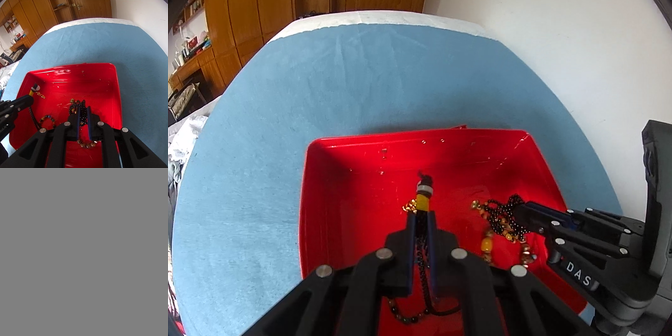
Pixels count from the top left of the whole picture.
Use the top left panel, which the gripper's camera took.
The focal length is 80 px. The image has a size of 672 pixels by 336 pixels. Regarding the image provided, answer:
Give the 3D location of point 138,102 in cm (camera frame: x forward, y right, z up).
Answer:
(15.9, 13.4, -4.4)

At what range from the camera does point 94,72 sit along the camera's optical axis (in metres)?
0.179

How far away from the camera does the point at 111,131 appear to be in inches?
2.45

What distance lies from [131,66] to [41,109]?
0.306 m

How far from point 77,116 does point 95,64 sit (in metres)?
0.108

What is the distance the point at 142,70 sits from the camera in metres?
0.205

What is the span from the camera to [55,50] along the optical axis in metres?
0.351

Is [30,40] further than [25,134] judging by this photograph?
Yes

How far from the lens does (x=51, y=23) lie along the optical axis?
1.383 m

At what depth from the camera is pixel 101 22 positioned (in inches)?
20.70

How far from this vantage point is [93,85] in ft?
0.679

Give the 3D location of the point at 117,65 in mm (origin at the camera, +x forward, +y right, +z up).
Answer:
(231, 104, 58)

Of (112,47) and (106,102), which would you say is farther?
(112,47)

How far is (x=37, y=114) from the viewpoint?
7.49 inches

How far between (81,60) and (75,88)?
0.113 m

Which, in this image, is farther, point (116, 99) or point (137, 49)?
point (137, 49)

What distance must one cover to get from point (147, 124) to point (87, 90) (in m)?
0.179
